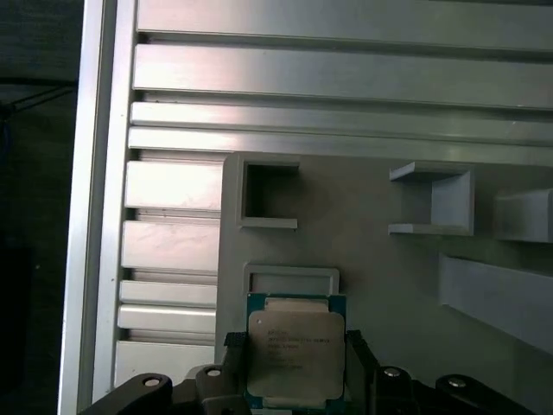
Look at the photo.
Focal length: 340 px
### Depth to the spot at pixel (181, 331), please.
~23 centimeters

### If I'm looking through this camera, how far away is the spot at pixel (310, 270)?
~21 centimeters

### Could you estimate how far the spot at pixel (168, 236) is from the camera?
~23 centimeters

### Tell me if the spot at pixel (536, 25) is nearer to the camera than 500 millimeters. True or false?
true

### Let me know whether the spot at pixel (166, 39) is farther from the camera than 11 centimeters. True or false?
true

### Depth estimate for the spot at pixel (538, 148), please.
~23 centimeters

